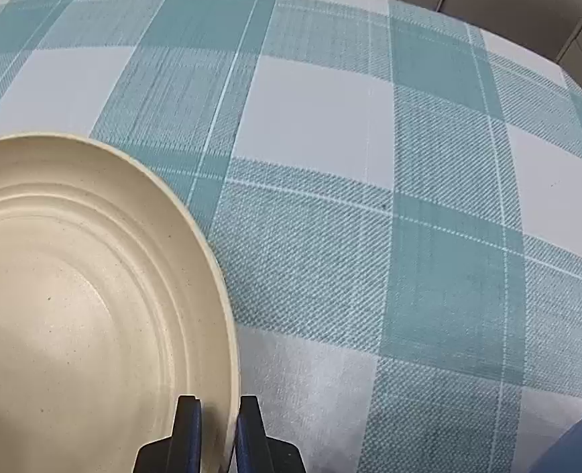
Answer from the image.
pixel (384, 33) camera range:
24 centimeters
which farther pixel (250, 22) or pixel (520, 263):
Pixel (250, 22)
pixel (320, 200) depth estimate:
18 centimeters
camera range to pixel (290, 61):
22 centimeters
